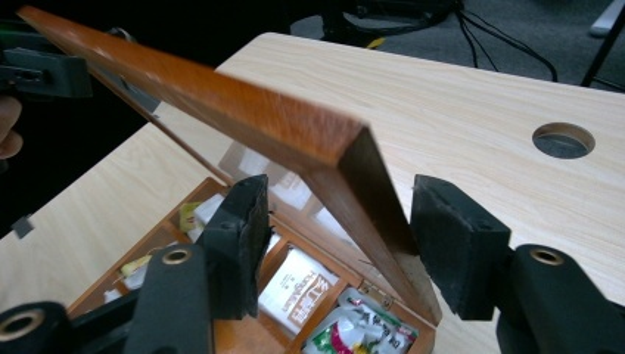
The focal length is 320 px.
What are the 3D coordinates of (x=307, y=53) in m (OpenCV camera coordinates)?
(-0.008, -0.211, 0.549)

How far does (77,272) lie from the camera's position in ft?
1.25

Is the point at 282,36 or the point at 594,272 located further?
the point at 282,36

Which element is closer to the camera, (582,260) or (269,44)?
(582,260)

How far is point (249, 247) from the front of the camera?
0.250ft

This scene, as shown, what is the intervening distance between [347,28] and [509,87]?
137.5 centimetres

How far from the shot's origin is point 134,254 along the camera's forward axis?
0.31 m

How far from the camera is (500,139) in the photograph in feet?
1.09

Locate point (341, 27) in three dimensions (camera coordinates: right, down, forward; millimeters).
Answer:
(144, -732, 1567)

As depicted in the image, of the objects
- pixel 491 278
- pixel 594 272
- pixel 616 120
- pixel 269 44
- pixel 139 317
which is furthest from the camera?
pixel 269 44

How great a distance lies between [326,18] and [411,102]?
4.369ft

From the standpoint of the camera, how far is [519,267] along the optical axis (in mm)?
63

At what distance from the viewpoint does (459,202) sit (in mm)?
79

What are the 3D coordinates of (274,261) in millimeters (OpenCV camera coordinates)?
(-30, 70, 264)

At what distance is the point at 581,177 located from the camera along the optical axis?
0.28 metres

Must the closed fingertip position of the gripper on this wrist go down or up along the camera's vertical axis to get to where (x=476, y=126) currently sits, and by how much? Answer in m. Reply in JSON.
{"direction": "up", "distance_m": 0.062}

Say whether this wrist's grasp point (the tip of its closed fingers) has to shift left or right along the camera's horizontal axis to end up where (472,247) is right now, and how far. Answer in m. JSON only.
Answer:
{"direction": "right", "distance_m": 0.026}

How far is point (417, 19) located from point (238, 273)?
1816mm

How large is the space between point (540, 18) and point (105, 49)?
5.825 feet

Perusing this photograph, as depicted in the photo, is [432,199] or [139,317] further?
[432,199]

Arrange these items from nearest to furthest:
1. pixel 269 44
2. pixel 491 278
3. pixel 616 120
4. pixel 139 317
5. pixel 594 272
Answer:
pixel 139 317, pixel 491 278, pixel 594 272, pixel 616 120, pixel 269 44

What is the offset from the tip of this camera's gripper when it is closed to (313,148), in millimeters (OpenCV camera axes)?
(-9, -11, -62)

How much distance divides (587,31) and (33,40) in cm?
170.8

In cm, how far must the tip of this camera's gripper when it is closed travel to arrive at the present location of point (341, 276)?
14.0

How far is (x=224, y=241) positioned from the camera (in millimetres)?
69

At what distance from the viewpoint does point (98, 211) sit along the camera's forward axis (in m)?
0.44

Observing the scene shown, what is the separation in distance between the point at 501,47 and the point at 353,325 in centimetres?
150.2
